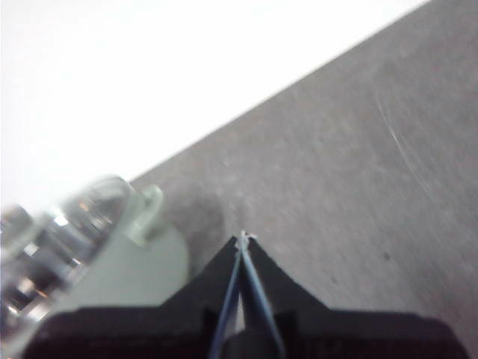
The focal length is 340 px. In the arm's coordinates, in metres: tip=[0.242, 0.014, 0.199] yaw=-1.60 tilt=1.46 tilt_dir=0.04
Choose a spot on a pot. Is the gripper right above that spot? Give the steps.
Pot: pixel (126, 270)
Where the gripper would land: below the picture
Gap right in the picture ~ -0.178 m
Gap up in the picture ~ 0.146 m
Picture right, in the arm's axes = (cos(yaw), sin(yaw)) = (cos(-1.60), sin(-1.60)) = (-0.029, -1.000)
Picture up, in the arm's axes = (-sin(yaw), cos(yaw)) = (1.000, -0.029)
Move = gap right * picture right + gap up * picture up = -0.178 * (-0.029, -1.000) + 0.146 * (1.000, -0.029) = (0.151, 0.174) m
New position = tip + move = (0.242, 0.014) + (0.151, 0.174) = (0.393, 0.188) m
Length of the move = sqrt(0.151**2 + 0.174**2) = 0.230 m
Lined up (within 0.02 m)? 0.230 >= 0.02, so no
